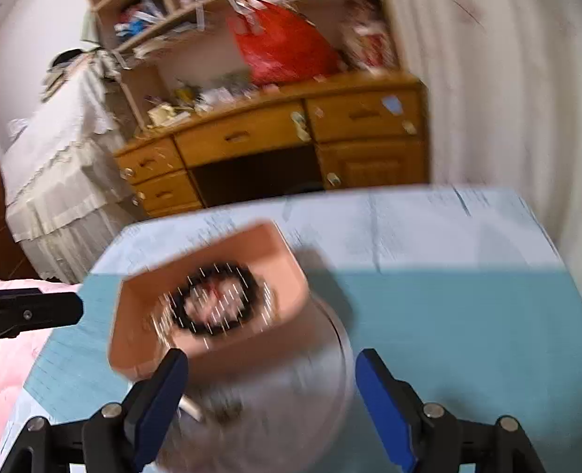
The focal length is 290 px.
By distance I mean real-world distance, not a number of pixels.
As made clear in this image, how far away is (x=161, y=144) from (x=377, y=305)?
1.016 meters

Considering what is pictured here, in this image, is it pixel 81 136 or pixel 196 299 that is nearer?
pixel 196 299

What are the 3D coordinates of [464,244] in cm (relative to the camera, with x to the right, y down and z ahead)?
(17.6, 0.2, 25.3)

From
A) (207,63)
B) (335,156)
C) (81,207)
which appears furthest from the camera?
(207,63)

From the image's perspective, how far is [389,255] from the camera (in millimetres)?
268

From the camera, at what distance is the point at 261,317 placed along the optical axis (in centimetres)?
24.3

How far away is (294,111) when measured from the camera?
2.673ft

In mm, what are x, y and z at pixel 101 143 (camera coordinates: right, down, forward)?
(-871, -473, 1089)

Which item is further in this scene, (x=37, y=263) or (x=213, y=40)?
(x=37, y=263)

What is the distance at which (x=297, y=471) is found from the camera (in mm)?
135

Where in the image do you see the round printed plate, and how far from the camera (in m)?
(316, 421), 0.161 m

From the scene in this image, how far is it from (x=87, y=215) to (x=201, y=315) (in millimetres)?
1294

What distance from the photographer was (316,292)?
0.255 metres

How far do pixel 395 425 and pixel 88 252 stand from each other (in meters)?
1.716

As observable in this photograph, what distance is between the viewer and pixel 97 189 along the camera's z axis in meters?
1.067

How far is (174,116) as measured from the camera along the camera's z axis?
1.023 m

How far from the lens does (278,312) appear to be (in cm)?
24.4

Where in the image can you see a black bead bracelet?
(218, 300)

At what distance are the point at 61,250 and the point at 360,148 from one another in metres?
1.731
